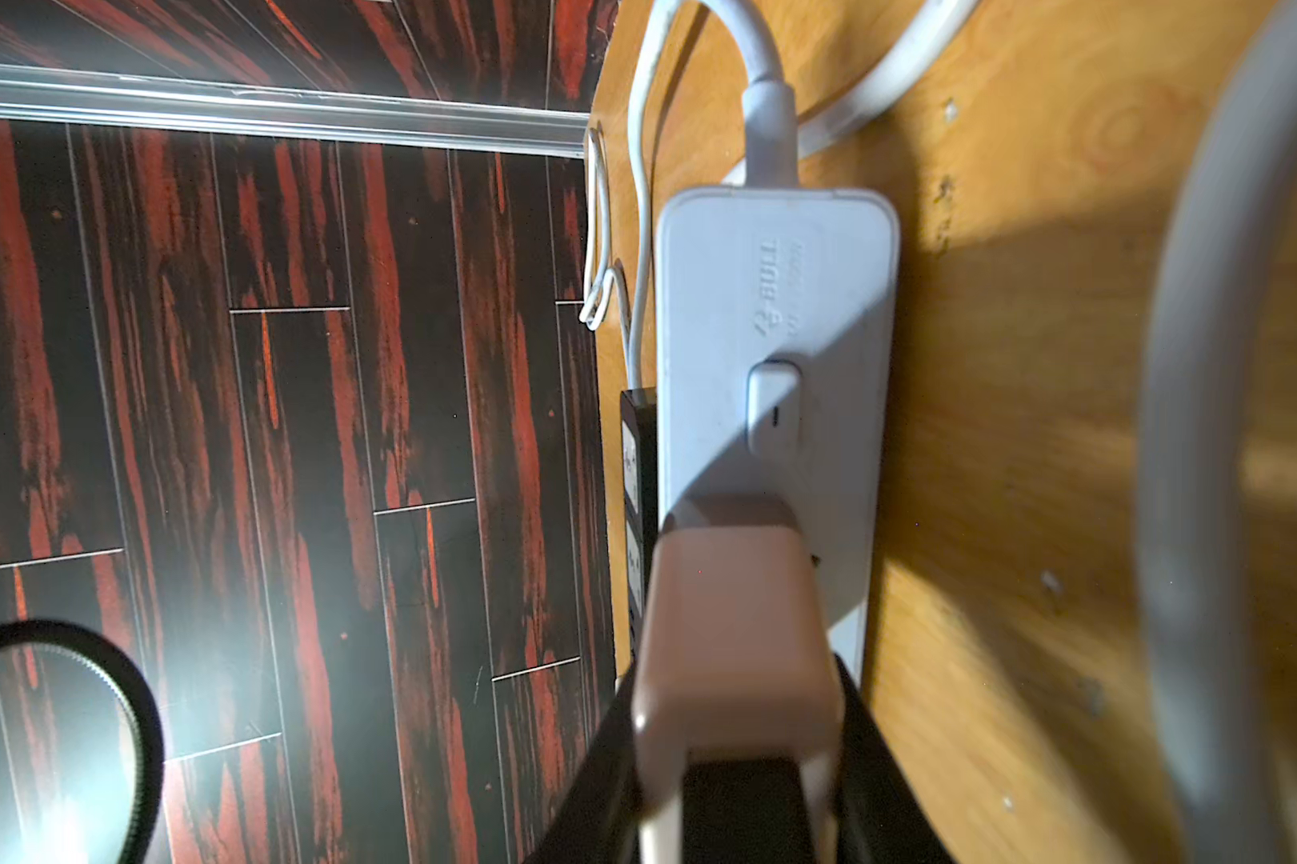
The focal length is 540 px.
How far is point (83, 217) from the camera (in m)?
0.531
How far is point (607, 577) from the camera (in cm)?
74.4
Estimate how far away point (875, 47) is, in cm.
10.7
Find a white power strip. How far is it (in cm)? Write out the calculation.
Location: (776, 266)
Opposite edges: (658, 417), (882, 436)
Size in pixels = √((882 − 658)² + (436 − 417)²) = 225 px
Physical size ≈ 4.0 cm
Distance = focal length × physical size / size in pixels = 540 × 4.0 / 225 = 9.6 cm
